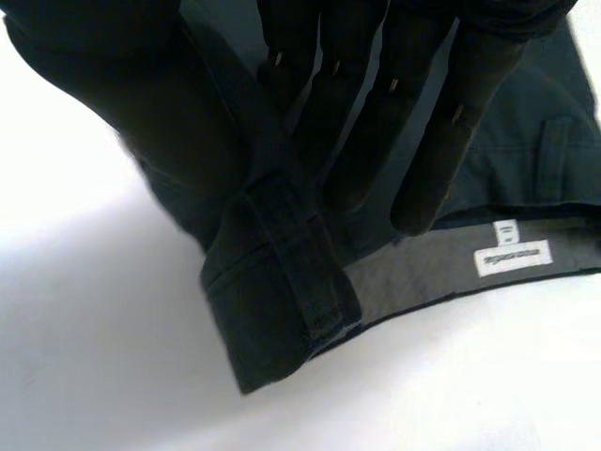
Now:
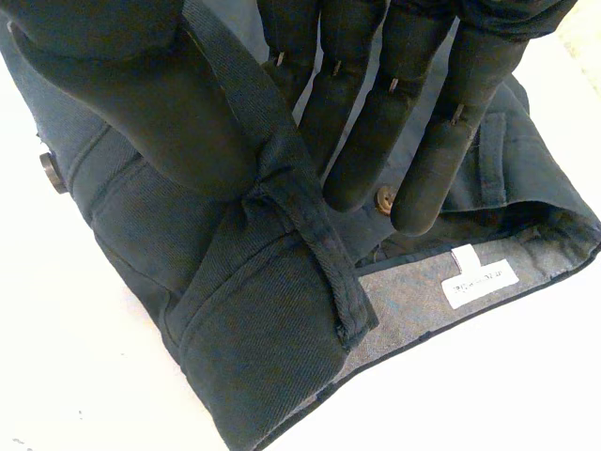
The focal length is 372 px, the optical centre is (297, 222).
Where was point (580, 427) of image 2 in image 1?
out of view
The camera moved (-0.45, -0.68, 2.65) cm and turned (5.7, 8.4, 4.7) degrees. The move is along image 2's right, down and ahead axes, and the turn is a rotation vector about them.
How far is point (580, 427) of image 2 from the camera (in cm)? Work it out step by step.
Match in image 1: out of view, so can't triangulate
Estimated depth ~ 33.4 cm
